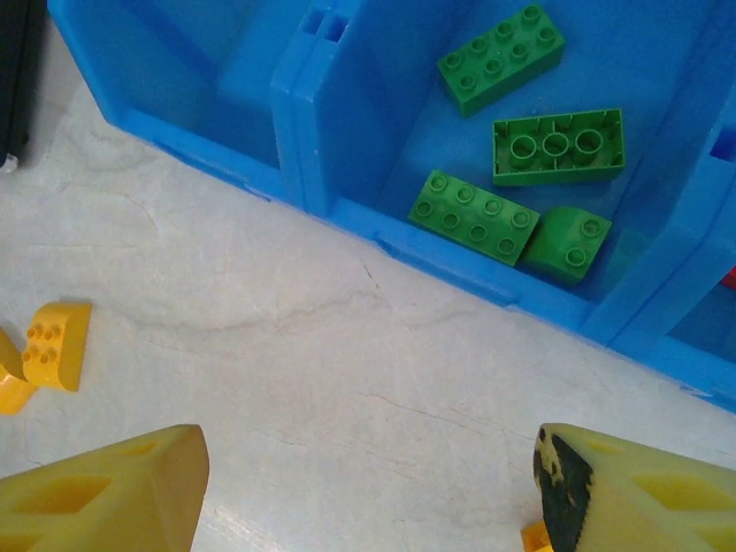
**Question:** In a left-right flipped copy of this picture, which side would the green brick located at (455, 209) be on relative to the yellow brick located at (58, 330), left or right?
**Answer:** left

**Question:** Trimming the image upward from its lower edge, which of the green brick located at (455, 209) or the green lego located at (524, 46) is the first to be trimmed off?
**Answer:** the green brick

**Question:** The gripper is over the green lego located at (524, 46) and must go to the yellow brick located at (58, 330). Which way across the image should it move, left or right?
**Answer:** left

